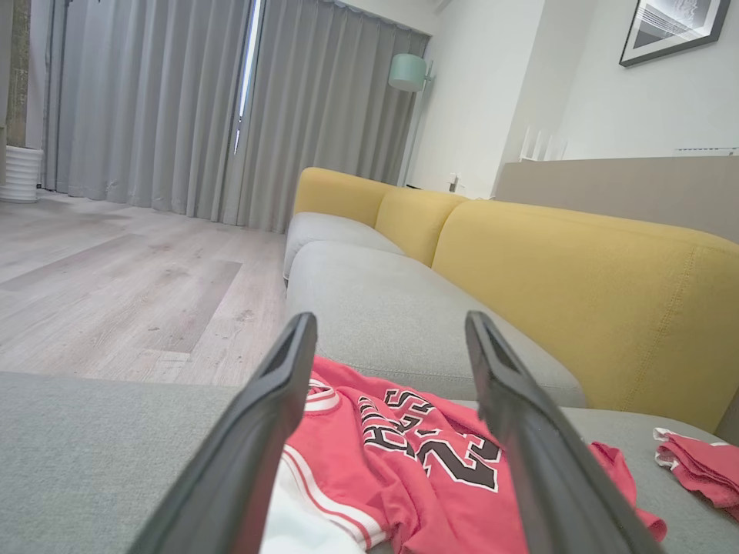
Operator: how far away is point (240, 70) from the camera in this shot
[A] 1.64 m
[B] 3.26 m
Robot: [B]
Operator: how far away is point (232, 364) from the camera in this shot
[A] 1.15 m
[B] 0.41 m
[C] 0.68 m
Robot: [A]
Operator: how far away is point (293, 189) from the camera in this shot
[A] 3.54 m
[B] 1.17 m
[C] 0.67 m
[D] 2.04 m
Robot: [A]
